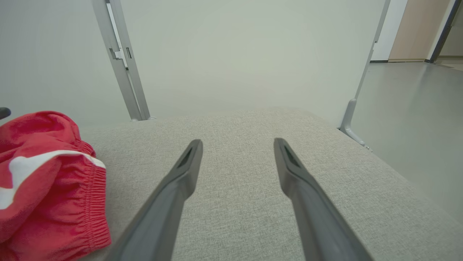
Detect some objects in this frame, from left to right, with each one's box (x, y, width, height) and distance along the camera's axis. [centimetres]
white partition panel: [0, 0, 130, 126]; 56.1 cm
white partition panel: [122, 0, 263, 127]; 65.3 cm

